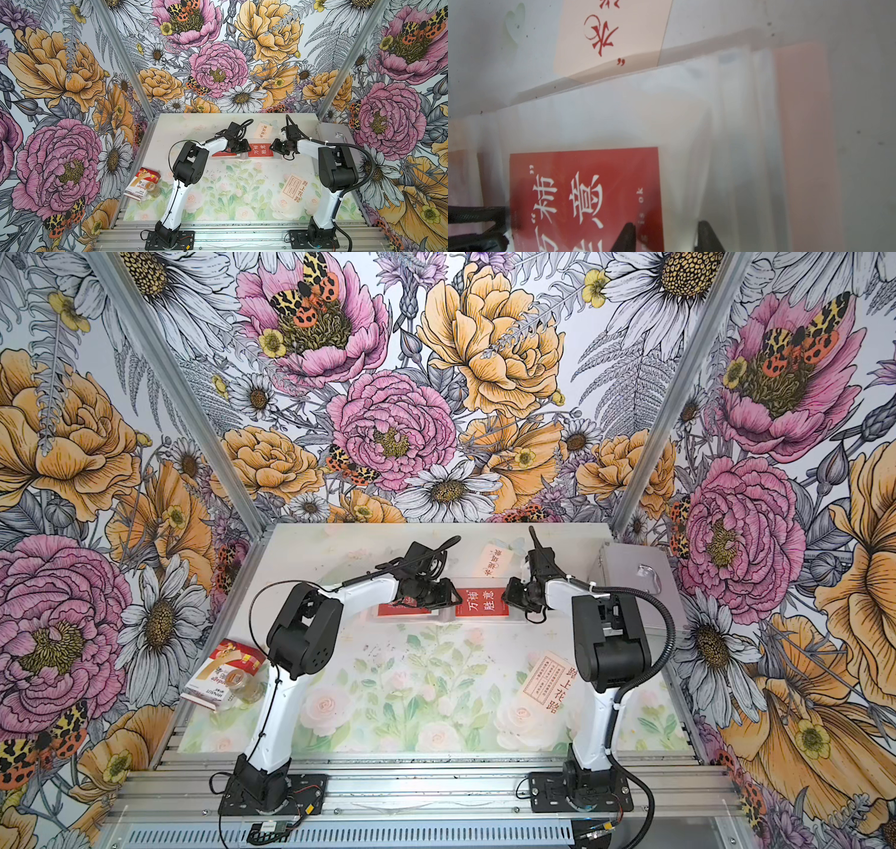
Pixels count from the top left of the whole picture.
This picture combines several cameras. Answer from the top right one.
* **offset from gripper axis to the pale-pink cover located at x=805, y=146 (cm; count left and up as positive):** (-6.1, 3.8)
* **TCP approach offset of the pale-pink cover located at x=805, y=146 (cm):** 1.1
